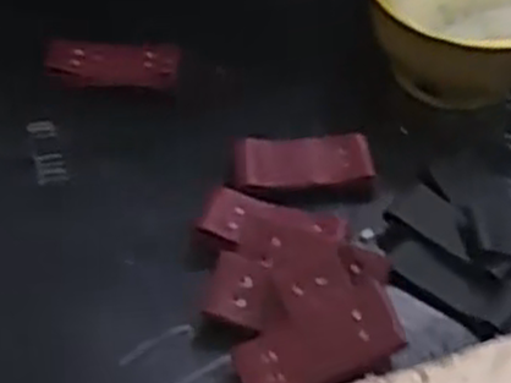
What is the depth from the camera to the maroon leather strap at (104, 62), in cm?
46.1
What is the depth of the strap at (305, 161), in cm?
42.9
